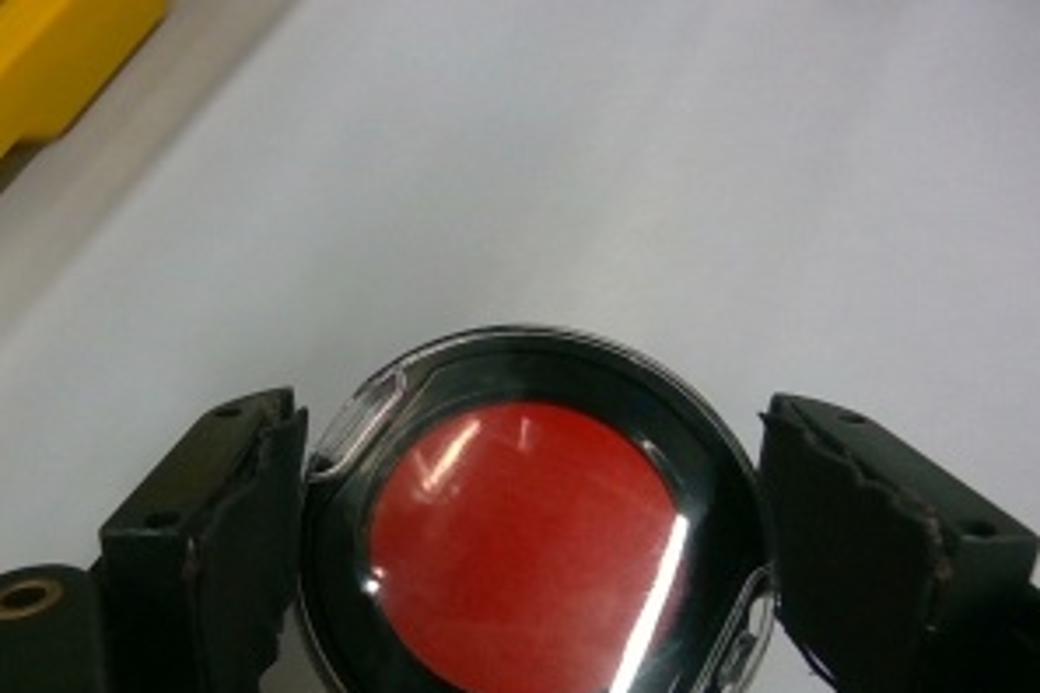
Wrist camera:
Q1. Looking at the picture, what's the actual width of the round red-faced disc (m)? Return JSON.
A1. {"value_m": 0.032}

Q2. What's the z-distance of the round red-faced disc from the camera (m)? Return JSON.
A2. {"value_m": 0.084}

